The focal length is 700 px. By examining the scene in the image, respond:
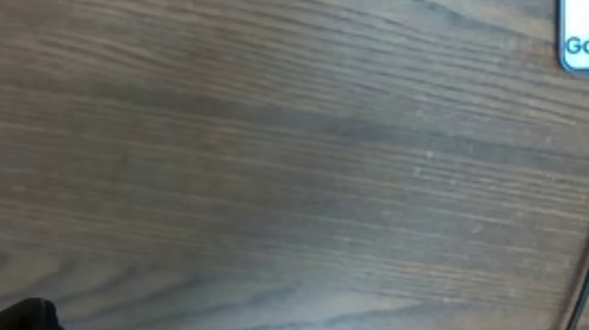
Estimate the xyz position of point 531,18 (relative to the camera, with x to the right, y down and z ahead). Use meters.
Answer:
(0.125, -0.077, 0.350)

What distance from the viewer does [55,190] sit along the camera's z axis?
373 millimetres

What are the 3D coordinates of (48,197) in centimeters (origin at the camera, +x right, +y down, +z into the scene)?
(-12.0, 1.5, 37.4)

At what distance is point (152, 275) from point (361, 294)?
4.25 inches

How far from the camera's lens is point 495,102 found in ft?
1.179

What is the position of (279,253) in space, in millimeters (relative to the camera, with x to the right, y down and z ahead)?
(-6, 45, 377)

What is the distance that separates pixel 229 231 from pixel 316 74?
0.092m

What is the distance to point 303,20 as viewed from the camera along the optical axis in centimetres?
35.4

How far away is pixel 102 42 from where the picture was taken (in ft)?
1.175

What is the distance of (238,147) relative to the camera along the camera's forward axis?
0.367 m

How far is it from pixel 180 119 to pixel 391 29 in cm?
11.6

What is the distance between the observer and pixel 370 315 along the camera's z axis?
38.3cm

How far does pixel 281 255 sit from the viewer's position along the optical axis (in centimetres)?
37.7

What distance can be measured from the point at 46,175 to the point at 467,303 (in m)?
0.226

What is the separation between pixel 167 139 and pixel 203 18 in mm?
63

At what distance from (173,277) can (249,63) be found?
116 mm

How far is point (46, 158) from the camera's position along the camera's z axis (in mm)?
370

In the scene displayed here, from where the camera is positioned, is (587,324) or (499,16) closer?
(499,16)

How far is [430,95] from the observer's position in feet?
1.180

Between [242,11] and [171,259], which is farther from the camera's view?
[171,259]
